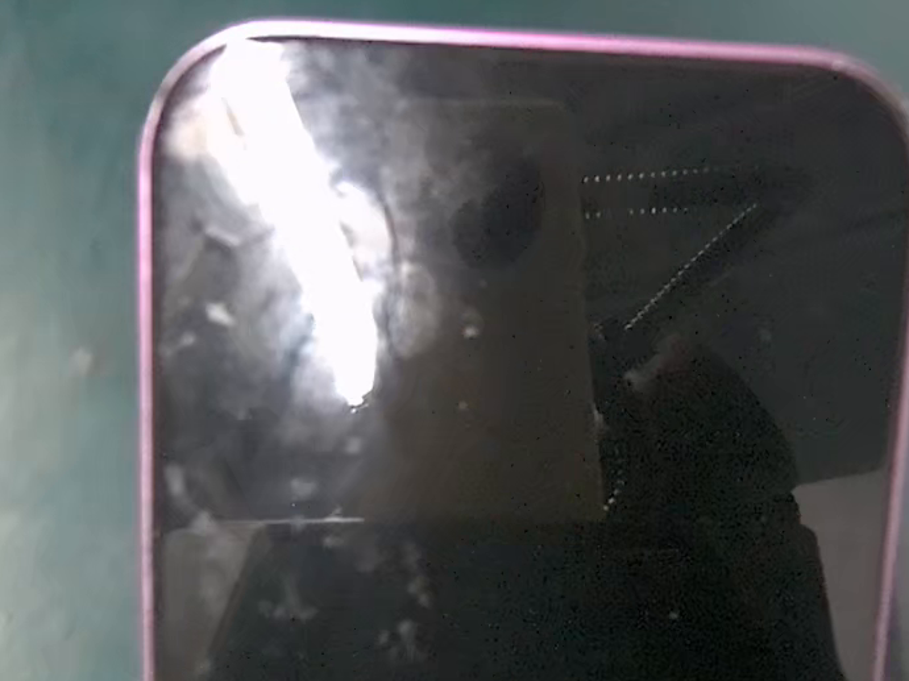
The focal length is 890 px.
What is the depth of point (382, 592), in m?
0.079
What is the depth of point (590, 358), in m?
0.079
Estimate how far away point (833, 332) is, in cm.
8.2
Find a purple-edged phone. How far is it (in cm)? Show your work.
Location: (532, 281)
Edge pixels: (145, 590), (887, 590)
Span in the image = 887 - 145 = 742 px
Real span ≈ 6.8 cm
Depth = focal length · real span / span in the image = 890 · 6.8 / 742 = 8.2 cm
